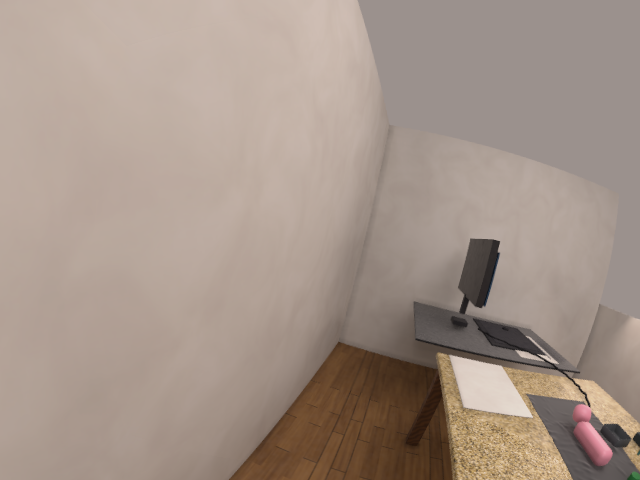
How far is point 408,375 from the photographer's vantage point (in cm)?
267.5

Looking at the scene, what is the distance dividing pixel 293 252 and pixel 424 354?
249.3 cm

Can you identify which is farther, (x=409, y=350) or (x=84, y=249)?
(x=409, y=350)

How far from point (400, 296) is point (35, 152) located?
3.16m

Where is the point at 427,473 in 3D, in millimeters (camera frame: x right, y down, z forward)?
(682, 1481, 1302)

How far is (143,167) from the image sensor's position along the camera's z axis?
0.44 metres

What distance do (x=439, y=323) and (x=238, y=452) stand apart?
1.91 m

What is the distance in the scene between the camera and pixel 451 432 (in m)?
0.85

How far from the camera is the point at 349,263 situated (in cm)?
260.4

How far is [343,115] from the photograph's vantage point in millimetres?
1423

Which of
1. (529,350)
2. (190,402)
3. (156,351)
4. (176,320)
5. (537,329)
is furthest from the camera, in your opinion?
(537,329)

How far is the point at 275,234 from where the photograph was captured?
1.03 meters

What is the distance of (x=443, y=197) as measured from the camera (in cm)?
288.1

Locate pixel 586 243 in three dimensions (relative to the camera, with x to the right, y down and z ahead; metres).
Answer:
(3.118, 0.041, 2.326)

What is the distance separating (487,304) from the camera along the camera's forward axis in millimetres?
2736

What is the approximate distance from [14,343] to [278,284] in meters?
0.98

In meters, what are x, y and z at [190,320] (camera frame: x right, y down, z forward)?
(-0.333, 0.207, 0.666)

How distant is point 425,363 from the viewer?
2.94 metres

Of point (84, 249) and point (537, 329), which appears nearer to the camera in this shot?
point (84, 249)

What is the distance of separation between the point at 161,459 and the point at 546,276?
3.59 m

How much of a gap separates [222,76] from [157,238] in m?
0.38

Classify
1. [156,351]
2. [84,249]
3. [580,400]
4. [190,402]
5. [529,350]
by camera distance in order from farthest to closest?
[529,350]
[580,400]
[190,402]
[156,351]
[84,249]
